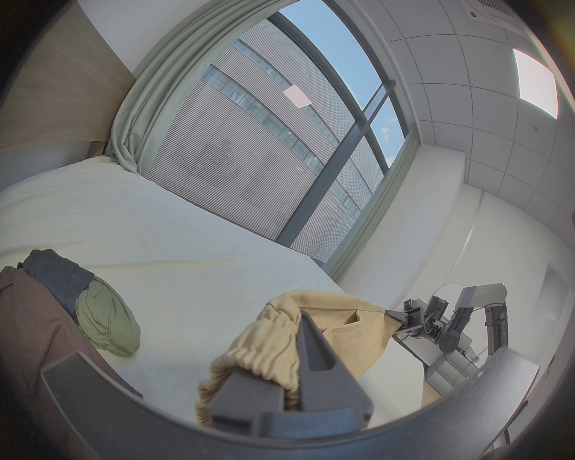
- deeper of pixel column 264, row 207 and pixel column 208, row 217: pixel column 264, row 207
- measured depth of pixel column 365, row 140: 1.51 m
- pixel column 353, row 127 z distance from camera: 1.43 m
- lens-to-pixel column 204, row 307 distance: 0.33 m
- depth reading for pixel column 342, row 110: 1.29 m
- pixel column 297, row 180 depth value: 1.41 m
